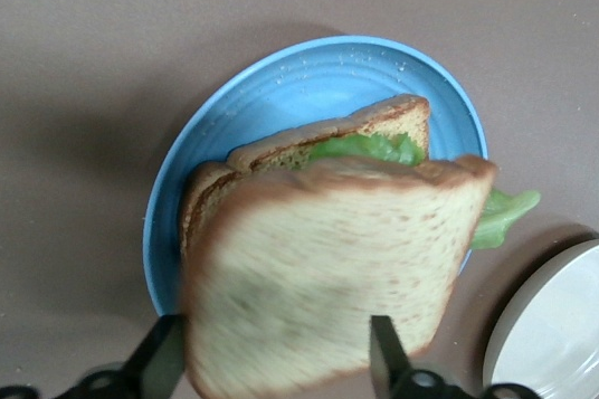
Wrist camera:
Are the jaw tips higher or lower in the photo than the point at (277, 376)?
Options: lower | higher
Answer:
higher
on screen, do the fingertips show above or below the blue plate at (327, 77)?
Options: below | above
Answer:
below
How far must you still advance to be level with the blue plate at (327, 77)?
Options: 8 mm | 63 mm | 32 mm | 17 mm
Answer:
63 mm
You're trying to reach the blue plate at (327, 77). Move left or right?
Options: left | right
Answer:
right
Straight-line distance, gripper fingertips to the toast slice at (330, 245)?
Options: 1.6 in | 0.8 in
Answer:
1.6 in
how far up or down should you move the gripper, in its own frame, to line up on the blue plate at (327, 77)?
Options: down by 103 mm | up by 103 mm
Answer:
up by 103 mm
